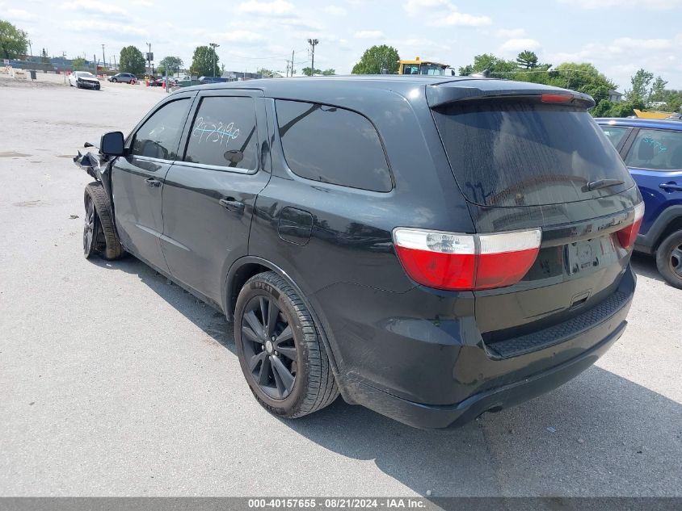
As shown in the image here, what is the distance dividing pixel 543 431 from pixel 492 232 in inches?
61.7

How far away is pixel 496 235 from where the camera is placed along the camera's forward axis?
6.80 feet

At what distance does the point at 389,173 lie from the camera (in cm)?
227

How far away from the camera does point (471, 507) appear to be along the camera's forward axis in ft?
7.90

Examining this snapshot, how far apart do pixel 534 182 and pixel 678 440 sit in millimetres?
1893

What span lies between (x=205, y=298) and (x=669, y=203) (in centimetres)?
503

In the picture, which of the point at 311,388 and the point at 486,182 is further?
the point at 311,388

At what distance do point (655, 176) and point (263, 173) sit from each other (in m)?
4.89

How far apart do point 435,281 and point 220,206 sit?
5.29 ft

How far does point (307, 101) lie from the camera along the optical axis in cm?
281

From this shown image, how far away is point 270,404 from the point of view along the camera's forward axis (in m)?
2.94

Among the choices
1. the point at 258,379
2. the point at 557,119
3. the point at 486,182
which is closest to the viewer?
the point at 486,182

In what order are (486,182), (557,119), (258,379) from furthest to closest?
(258,379) → (557,119) → (486,182)

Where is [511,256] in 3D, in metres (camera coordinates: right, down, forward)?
(0.70, 0.00, 2.12)

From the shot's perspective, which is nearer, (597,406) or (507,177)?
(507,177)

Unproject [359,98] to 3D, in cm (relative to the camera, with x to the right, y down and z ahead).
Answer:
(9, -77, 252)

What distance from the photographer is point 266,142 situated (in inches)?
117

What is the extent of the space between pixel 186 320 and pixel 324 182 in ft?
7.22

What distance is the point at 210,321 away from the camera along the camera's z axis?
419 cm

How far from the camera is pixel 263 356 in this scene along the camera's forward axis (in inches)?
117

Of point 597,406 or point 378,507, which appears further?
point 597,406

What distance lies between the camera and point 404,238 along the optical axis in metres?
2.12

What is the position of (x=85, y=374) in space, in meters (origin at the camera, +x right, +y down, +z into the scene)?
(-1.65, 0.76, 3.31)
